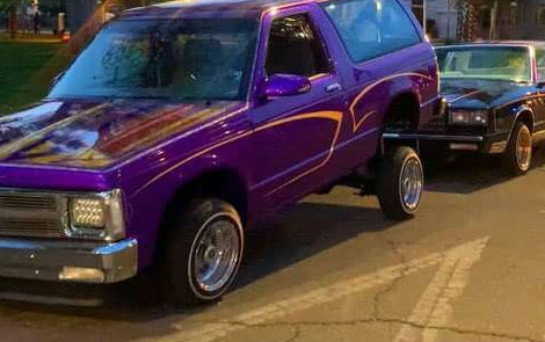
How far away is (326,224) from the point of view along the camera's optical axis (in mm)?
7363

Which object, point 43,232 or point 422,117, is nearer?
point 43,232

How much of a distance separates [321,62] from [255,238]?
1.57 m

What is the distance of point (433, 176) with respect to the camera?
372 inches

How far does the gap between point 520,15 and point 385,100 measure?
65.4m

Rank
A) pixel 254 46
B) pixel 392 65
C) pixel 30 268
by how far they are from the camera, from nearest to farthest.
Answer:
pixel 30 268 < pixel 254 46 < pixel 392 65

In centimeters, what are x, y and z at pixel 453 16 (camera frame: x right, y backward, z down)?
(1492, -6756, -1267)

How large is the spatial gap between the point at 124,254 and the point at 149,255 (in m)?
0.25

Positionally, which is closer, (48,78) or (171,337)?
(171,337)

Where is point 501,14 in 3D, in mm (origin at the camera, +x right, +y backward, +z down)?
(17670, -63164, -12064)

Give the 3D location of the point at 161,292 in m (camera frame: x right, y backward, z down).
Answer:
(-0.66, -5.12, 0.73)

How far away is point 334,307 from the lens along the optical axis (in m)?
5.20

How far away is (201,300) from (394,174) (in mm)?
2525

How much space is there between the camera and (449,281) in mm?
5662

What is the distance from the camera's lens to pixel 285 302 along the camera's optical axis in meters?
5.34

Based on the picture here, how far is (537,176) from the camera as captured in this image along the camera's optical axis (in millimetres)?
9403

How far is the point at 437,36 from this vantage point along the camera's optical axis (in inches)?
2438

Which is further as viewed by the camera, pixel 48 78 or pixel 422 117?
pixel 48 78

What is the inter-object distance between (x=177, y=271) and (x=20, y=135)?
1.29 meters

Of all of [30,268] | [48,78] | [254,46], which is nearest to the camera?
[30,268]

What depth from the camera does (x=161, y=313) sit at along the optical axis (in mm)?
5204

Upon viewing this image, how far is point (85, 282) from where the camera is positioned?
459 cm

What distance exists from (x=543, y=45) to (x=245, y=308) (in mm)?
7144
